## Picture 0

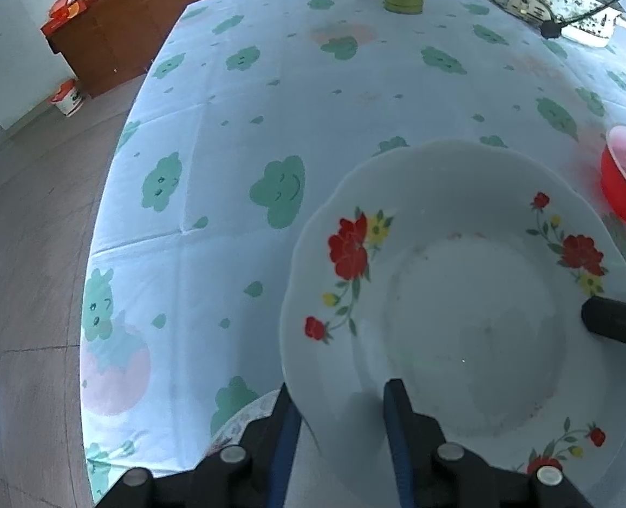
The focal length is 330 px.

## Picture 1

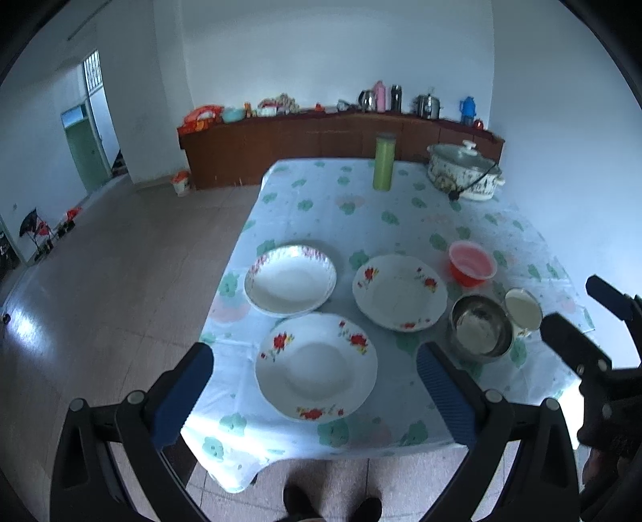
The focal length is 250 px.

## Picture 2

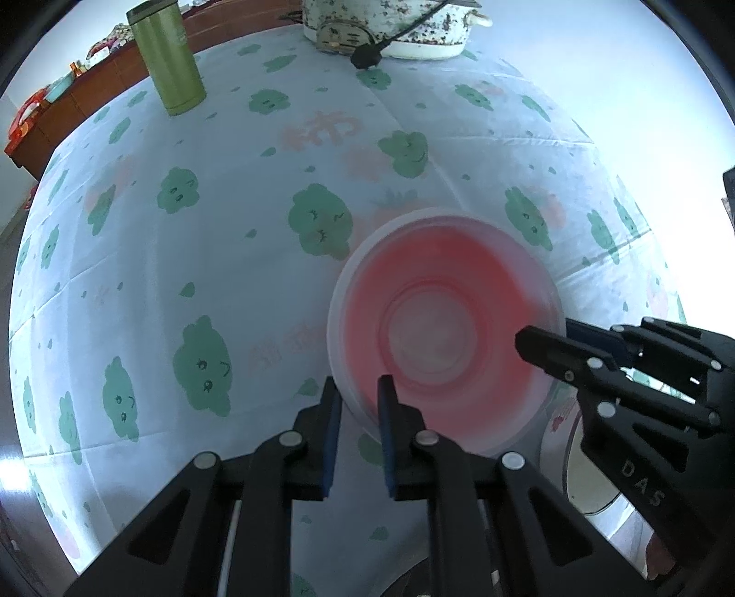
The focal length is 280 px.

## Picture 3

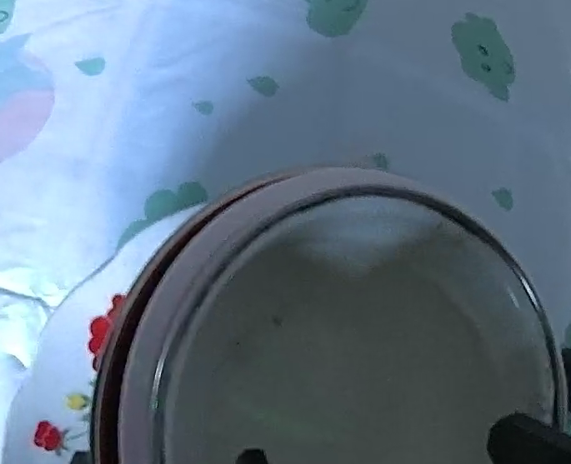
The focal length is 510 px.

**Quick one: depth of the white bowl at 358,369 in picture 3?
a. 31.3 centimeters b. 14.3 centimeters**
b.

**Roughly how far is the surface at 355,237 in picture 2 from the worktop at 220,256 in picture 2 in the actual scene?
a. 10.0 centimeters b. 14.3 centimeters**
a.

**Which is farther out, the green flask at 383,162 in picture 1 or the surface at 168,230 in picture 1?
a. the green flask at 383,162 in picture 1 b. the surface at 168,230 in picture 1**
b.

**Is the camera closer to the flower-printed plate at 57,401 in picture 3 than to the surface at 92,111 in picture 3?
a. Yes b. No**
a.

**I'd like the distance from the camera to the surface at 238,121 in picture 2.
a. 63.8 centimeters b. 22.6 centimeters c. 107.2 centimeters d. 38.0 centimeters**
b.

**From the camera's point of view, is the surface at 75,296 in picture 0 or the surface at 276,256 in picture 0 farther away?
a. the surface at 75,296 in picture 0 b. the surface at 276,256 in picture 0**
a.

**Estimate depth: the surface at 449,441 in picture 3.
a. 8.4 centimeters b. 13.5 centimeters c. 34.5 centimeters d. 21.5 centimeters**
b.

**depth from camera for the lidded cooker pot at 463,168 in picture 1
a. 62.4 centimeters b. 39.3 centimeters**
a.

